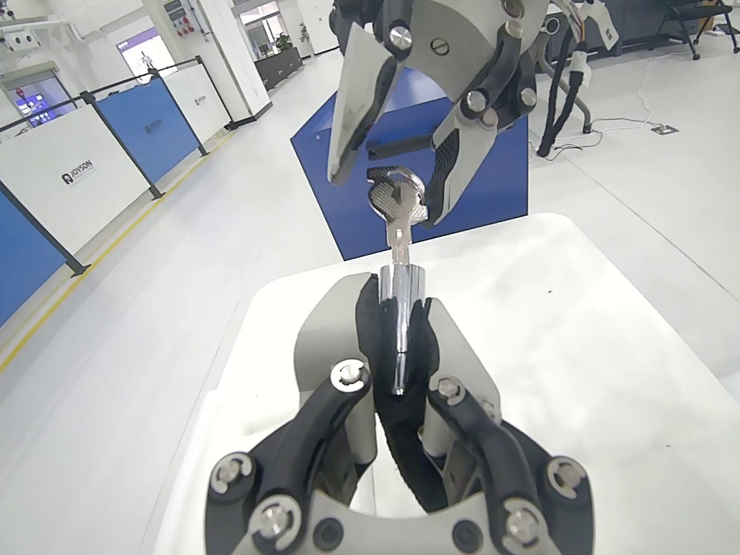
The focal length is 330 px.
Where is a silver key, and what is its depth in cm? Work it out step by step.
Position in the image: (395, 195)
Endpoints: (392, 167), (406, 263)
Apparent size = √((406 − 392)² + (263 − 167)²) = 97 px
Actual size ≈ 4.0 cm
Distance from the camera = focal length × actual size ÷ apparent size = 330 × 4.0 ÷ 97 = 13.6 cm
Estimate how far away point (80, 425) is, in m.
1.36
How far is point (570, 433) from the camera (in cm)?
31.5
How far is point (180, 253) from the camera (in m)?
2.42
